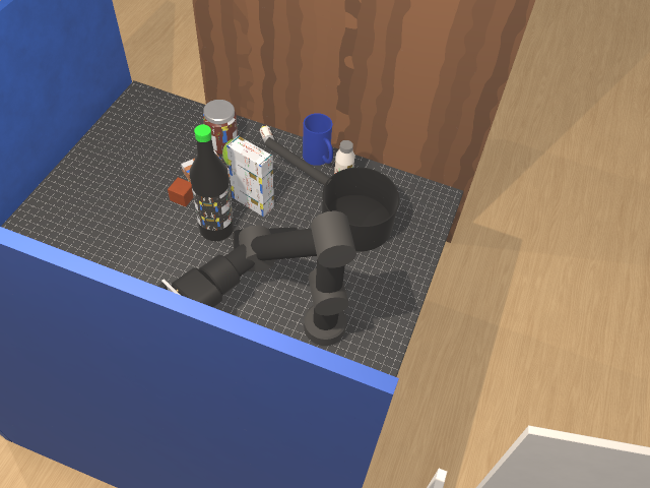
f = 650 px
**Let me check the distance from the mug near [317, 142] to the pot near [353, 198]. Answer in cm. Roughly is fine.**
The distance is about 16 cm.

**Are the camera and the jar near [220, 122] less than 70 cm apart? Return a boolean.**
False

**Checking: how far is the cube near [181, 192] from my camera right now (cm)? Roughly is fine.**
Looks like 147 cm.

